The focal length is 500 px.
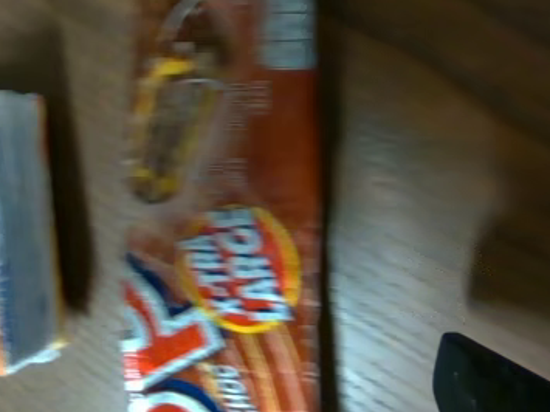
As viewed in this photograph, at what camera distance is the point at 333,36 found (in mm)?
113

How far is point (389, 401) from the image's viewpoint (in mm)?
127

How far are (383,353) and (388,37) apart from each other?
0.07 m

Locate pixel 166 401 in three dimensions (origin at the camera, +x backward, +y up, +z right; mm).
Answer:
(-108, -43, -24)

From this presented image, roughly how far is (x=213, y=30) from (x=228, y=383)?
0.07m

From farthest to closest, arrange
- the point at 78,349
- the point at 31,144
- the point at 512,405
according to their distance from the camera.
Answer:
the point at 78,349 → the point at 31,144 → the point at 512,405

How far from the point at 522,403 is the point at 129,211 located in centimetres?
7.5

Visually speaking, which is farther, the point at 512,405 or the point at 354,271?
the point at 354,271

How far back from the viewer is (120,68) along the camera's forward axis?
0.13m

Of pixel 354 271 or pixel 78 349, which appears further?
pixel 78 349

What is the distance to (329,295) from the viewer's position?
126mm

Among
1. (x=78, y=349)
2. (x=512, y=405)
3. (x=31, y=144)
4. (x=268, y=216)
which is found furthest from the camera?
(x=78, y=349)

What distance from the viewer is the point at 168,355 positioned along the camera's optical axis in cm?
10.7

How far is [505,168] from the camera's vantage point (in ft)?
0.36

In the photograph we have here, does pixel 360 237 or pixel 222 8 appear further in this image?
pixel 360 237

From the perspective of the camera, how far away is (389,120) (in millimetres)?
114

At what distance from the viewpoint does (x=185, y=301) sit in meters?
0.11

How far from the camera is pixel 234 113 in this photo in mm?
93

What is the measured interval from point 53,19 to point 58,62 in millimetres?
12

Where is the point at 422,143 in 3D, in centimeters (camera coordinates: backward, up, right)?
(-11.3, 1.3, 3.1)

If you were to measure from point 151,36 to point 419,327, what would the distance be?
87 millimetres

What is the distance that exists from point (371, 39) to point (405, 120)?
19 millimetres

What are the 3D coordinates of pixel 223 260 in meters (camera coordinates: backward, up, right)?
(-0.106, -0.012, -0.011)
